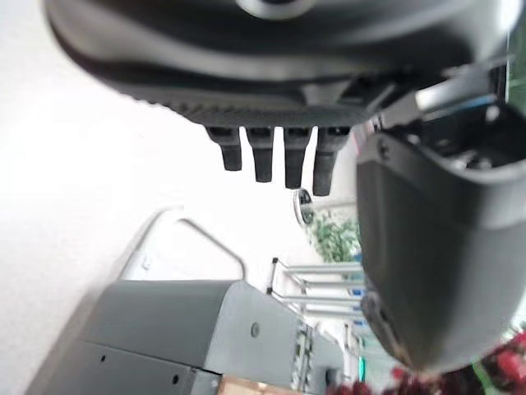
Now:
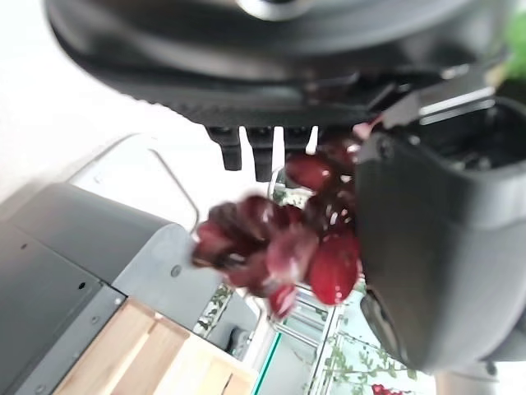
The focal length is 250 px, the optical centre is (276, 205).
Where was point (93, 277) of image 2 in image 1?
[183, 367]
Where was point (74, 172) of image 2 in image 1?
[122, 268]
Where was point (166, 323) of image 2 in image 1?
[273, 391]
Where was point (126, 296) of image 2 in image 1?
[220, 375]
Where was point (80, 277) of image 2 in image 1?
[171, 371]
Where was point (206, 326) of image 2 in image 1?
[300, 378]
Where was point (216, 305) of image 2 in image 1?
[302, 353]
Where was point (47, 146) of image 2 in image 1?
[92, 252]
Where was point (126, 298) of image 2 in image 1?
[221, 377]
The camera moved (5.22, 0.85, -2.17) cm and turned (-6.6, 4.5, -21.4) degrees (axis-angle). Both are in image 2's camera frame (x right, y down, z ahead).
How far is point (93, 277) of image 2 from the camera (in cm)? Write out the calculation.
Same point in image 1: (183, 367)
Lens distortion: small
Without the rotation = (183, 367) rotated by (6.6, -4.5, 21.4) degrees = (119, 288)
Parallax in x = 119 - 93 = 26 px
Pixels from centre = 119 - 276 = -157 px
Depth = (focal length * move right - pixels from centre * move ahead) / parallax = (250 * 5.22 - (-157) * (-2.17)) / 26 = (1305 - 340.69) / 26 = 964.31 / 26 = 37.1 cm
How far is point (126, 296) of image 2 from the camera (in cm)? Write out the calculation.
Same point in image 1: (220, 375)
Lens distortion: small
Without the rotation = (220, 375) rotated by (6.6, -4.5, 21.4) degrees = (152, 307)
Parallax in x = 152 - 126 = 26 px
Pixels from centre = 152 - 276 = -124 px
Depth = (focal length * move right - pixels from centre * move ahead) / parallax = (250 * 5.22 - (-124) * (-2.17)) / 26 = (1305 - 269.08) / 26 = 1035.92 / 26 = 39.8 cm
